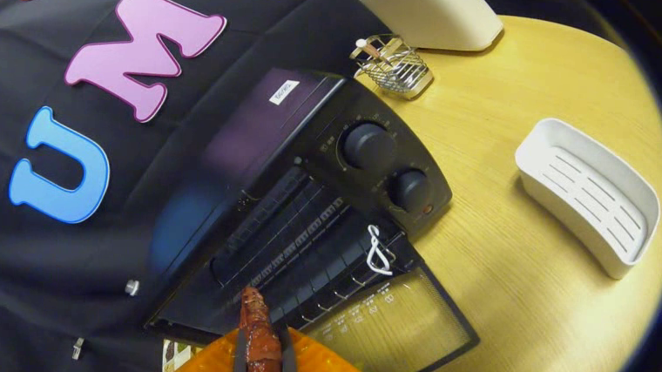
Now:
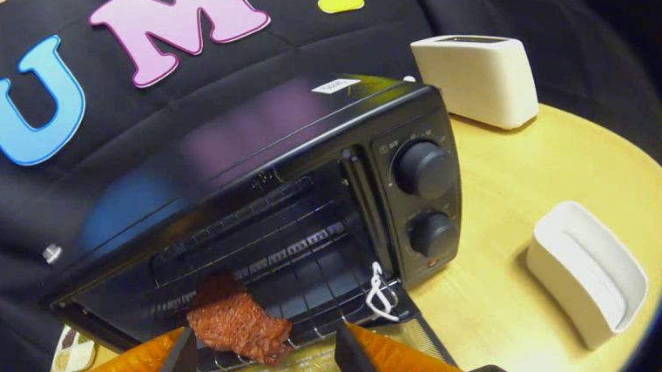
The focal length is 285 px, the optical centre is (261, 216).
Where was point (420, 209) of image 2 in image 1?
[384, 176]
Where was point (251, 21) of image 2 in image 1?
[210, 27]
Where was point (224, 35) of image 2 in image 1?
[193, 49]
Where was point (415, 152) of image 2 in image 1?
[352, 139]
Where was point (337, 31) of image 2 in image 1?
[293, 5]
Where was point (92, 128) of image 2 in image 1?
[122, 171]
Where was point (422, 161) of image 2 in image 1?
[357, 146]
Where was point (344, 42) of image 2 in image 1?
[306, 10]
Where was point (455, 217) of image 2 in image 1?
[429, 167]
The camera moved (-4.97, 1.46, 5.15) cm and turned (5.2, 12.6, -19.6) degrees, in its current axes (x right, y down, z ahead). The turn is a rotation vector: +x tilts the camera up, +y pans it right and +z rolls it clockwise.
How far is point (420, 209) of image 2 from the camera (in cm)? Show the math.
In image 1: (384, 176)
Lens distortion: too large to triangulate
Estimated depth ≈ 16.1 cm
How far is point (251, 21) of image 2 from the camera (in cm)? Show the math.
In image 1: (210, 27)
Lens distortion: too large to triangulate
Estimated depth ≈ 52.1 cm
